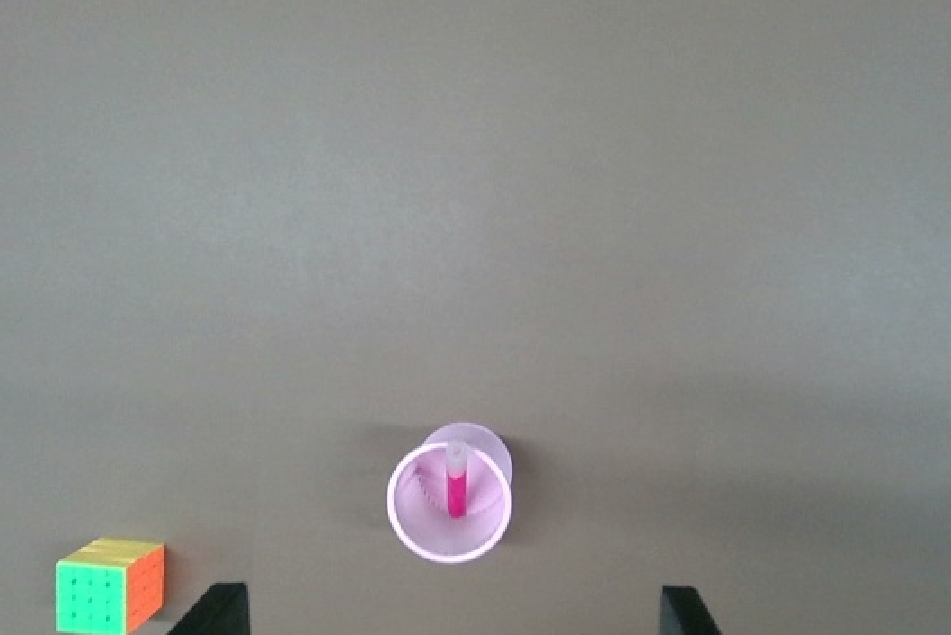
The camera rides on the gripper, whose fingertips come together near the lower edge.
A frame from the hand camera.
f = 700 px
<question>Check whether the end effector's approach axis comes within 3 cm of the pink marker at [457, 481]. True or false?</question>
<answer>False.</answer>
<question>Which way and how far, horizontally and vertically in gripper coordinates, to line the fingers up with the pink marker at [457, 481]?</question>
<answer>2.3 cm to the left and 5.9 cm down.</answer>
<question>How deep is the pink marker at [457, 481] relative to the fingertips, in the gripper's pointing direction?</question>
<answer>36.7 cm.</answer>
